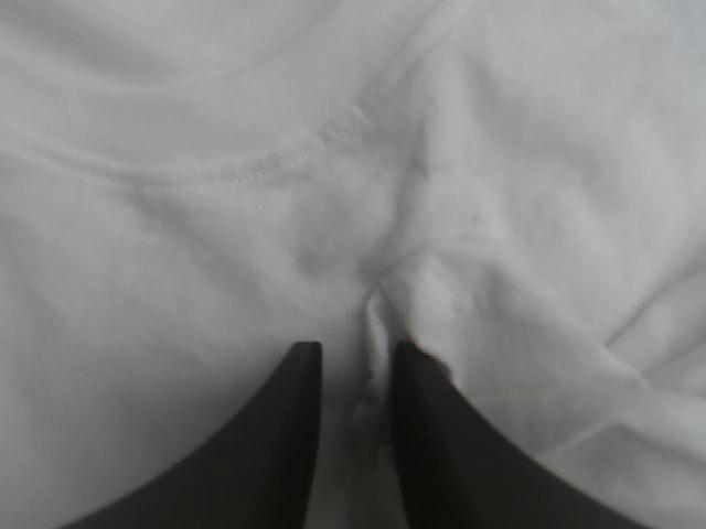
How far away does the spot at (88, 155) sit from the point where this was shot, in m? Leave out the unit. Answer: 0.132
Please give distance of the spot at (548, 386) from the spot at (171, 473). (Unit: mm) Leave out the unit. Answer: 75
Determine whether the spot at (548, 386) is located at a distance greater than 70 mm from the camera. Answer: yes
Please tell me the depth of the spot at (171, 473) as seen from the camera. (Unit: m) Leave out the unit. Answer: 0.071
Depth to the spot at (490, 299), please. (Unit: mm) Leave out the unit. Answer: 112
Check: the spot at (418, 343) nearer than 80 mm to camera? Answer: no
